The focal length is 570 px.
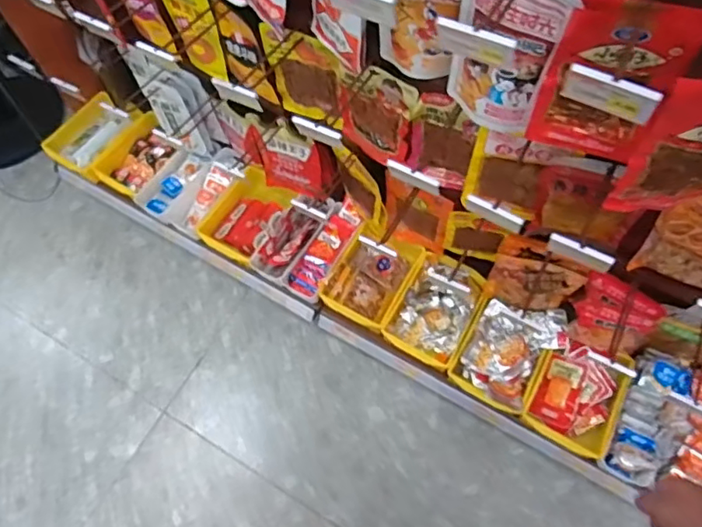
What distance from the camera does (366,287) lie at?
4.699ft

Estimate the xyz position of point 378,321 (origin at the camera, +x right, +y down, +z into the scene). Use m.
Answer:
(0.070, 0.139, 1.416)

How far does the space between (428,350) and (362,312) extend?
18.5 centimetres

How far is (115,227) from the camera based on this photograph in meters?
1.807

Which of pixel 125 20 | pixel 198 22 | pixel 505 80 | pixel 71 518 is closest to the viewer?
pixel 505 80

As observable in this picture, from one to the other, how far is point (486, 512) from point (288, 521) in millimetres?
475

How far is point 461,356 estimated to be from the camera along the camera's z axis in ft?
4.313

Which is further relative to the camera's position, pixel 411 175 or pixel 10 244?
pixel 10 244

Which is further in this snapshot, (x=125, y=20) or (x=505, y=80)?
(x=125, y=20)

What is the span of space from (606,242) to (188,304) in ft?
3.778

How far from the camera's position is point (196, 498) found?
1.455 meters

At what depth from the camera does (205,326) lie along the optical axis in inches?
64.15

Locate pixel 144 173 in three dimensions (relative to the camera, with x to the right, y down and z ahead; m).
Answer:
(-0.590, -0.262, 1.624)

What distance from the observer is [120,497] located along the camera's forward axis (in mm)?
1472

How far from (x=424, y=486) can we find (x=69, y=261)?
4.003 feet

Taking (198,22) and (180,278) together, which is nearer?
(198,22)

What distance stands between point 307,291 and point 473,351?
16.62 inches

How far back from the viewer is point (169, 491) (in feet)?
4.786

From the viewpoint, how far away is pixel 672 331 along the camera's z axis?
3.801ft

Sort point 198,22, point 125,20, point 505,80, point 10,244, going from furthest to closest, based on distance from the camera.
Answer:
point 10,244
point 125,20
point 198,22
point 505,80

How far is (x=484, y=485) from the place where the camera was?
1.436 meters

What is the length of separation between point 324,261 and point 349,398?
0.383 meters

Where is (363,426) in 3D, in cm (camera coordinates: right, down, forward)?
(3.4, 41.1, 150.9)
